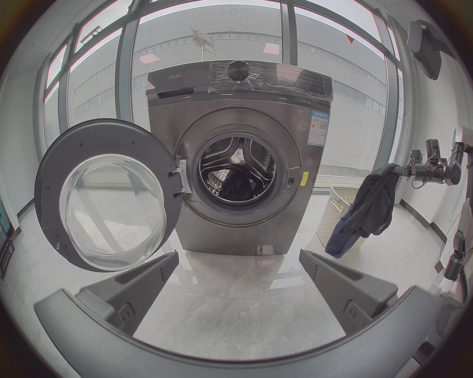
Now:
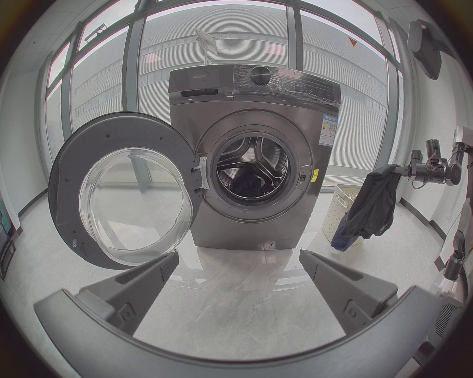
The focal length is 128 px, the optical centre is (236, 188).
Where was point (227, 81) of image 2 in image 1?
[204, 79]
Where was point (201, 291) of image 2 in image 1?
[186, 296]
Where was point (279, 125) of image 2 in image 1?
[262, 124]
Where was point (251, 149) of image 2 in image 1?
[240, 150]
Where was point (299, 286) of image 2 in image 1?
[290, 294]
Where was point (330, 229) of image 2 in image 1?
[325, 234]
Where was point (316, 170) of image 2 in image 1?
[306, 172]
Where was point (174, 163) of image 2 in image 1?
[150, 167]
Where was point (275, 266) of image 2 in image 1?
[264, 272]
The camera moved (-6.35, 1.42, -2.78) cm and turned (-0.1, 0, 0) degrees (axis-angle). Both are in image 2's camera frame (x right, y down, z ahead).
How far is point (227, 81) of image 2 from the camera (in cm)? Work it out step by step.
In image 1: (204, 79)
Lens distortion: too large to triangulate
Estimated depth ≈ 30.9 cm
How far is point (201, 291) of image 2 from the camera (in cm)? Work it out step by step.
In image 1: (186, 296)
Lens distortion: too large to triangulate
Estimated depth ≈ 47.7 cm
